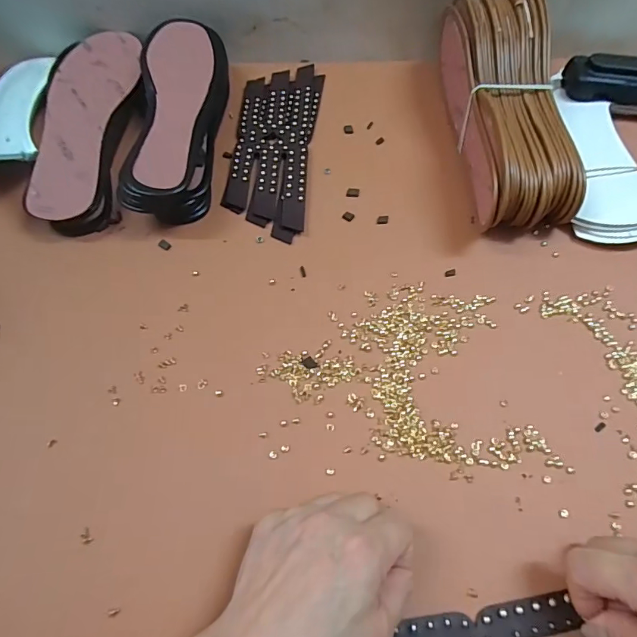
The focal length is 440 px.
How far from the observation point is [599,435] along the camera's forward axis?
0.301 m

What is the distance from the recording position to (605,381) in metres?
0.321

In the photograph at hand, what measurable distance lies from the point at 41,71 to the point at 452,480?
0.515 meters

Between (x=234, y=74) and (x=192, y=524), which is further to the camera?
(x=234, y=74)

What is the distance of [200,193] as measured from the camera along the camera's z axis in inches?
14.56

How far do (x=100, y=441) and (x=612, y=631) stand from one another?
0.322 meters

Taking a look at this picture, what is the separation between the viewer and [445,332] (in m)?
0.337

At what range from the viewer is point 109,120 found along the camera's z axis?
1.315 feet

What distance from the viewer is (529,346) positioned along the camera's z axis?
0.333m

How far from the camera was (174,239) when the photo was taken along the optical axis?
0.371 meters

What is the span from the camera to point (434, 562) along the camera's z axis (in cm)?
26.6

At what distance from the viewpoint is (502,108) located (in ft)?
1.216

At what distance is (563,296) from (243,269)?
258 millimetres

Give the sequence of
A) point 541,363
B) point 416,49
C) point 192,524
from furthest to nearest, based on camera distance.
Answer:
point 416,49 → point 541,363 → point 192,524

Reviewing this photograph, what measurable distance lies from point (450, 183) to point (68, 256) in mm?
338

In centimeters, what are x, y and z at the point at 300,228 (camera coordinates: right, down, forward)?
(-1.6, -7.7, 37.8)

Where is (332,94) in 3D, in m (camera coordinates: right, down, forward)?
(0.015, -0.235, 0.463)

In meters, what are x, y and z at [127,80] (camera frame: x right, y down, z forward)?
(-0.186, -0.231, 0.427)

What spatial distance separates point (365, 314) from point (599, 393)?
0.581 feet

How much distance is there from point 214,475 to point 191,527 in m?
0.031

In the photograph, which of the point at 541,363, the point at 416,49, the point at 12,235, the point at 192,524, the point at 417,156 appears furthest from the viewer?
the point at 416,49

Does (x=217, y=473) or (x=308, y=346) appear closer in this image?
(x=217, y=473)

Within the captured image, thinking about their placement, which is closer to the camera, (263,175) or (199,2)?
(263,175)
